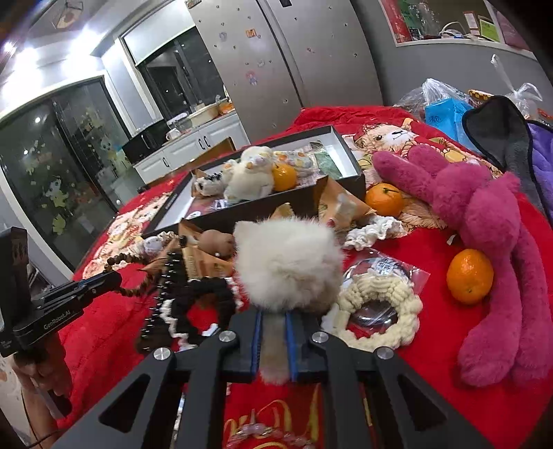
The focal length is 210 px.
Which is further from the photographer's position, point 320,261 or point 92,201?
point 92,201

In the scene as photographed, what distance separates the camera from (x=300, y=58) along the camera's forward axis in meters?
0.846

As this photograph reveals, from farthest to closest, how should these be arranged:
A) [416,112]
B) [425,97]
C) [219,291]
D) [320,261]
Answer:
[416,112]
[425,97]
[219,291]
[320,261]

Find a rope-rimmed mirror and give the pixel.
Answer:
[377, 310]

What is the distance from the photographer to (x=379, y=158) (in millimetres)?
210

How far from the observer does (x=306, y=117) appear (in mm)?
483

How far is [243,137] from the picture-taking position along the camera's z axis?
63.23 inches

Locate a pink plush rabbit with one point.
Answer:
[484,220]

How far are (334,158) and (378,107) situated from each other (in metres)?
0.306

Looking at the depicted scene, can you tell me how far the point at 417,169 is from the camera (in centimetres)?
16.7

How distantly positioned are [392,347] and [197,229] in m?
0.224

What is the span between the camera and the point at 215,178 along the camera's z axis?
1.032 feet

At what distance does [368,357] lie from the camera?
2.58 inches

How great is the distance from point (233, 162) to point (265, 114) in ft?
3.565

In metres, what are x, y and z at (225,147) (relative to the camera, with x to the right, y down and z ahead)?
(-0.153, -0.301, 0.644)

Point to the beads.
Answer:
[121,260]

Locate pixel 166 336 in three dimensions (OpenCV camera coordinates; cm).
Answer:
(-8.5, 7.8, 14.2)

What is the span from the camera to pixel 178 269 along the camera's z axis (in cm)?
19.8

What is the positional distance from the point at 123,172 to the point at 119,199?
0.338 m

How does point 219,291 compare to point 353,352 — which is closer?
point 353,352
